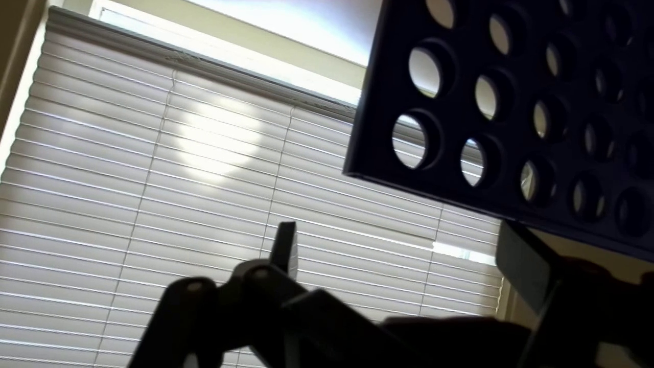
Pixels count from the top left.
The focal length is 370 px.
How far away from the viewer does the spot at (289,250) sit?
0.129 meters
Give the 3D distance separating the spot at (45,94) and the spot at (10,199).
0.152 meters
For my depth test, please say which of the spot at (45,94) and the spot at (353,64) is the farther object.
the spot at (353,64)
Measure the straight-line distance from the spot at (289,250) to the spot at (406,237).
0.589 meters
